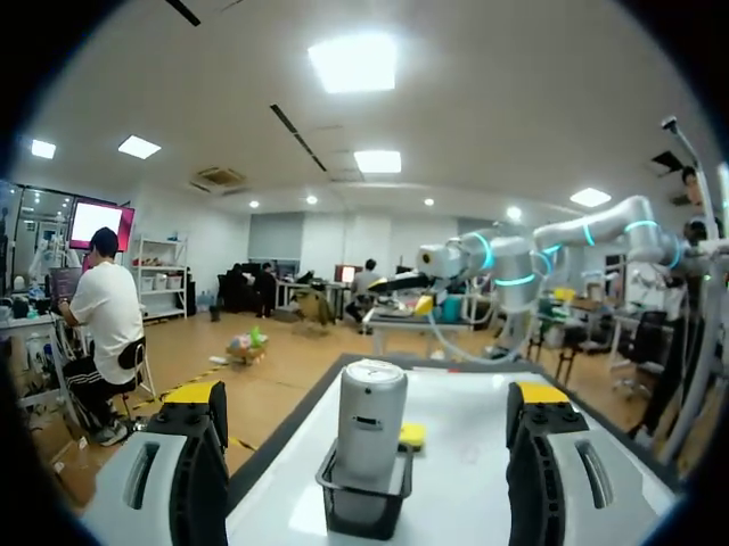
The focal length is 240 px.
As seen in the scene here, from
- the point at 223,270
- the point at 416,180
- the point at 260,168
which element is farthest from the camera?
the point at 223,270

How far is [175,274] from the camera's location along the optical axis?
140.25 inches

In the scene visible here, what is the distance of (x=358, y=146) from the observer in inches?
106.22

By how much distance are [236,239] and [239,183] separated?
77.09 inches

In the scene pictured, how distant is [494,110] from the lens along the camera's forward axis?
5.337 feet

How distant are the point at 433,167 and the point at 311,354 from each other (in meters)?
3.07

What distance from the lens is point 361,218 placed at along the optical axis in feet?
16.75

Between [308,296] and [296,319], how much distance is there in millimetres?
984

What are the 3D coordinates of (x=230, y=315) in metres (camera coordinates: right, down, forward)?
(-2.867, 0.701, 4.331)

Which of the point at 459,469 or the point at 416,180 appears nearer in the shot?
the point at 459,469

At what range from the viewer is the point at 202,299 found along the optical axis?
4303 millimetres

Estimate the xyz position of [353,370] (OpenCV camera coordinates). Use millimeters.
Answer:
(-12, 63, 162)

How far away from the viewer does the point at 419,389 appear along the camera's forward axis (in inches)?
20.89

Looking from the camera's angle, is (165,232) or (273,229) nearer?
(165,232)

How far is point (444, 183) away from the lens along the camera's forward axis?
3632 mm

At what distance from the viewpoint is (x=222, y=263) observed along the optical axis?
4878mm

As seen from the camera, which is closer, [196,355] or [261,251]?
[196,355]

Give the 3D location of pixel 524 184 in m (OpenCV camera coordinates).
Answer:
(2.445, -1.540, 3.045)

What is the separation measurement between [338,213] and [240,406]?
4.45 meters

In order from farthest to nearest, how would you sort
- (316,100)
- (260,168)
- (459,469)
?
(260,168) > (316,100) > (459,469)

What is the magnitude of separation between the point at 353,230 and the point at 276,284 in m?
2.07

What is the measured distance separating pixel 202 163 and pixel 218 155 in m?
0.41

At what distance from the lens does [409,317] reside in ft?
5.43
